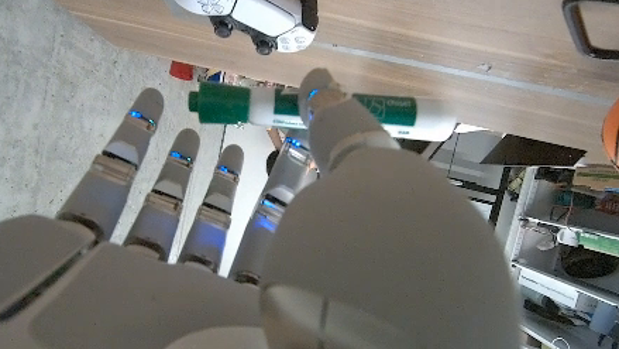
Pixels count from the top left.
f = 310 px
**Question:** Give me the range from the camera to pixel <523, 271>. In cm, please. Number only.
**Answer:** 236.1

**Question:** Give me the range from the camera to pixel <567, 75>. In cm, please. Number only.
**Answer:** 43.7

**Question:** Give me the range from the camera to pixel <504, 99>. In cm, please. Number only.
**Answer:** 55.9

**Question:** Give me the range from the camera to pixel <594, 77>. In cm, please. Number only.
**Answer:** 43.1

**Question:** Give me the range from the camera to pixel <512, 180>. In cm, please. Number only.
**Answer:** 249.2

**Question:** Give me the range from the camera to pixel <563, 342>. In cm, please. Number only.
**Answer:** 202.7

